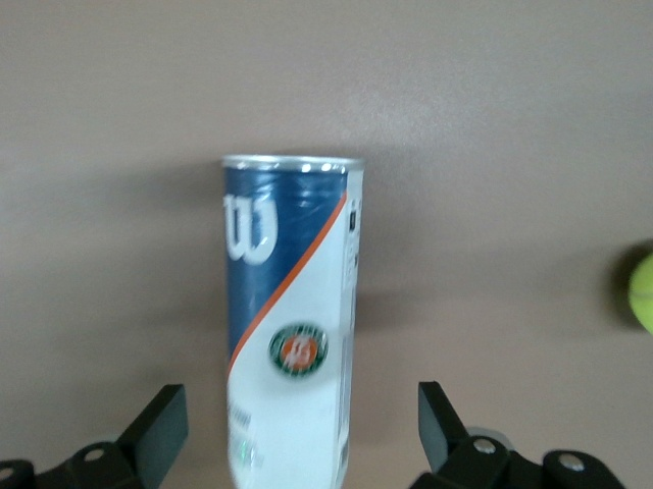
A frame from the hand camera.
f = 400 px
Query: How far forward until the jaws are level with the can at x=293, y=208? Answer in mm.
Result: 30 millimeters ahead.
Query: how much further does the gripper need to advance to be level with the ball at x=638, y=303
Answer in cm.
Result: Close to 6.9 centimeters.
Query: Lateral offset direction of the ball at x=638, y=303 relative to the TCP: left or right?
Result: Pretty sure it's right.
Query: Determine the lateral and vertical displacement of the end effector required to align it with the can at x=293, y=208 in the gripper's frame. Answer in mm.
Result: The gripper should go 6 millimeters to the left and 74 millimeters up.
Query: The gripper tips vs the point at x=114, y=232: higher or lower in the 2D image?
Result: The gripper tips are lower in the 2D image.
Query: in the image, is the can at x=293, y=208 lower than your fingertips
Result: No.
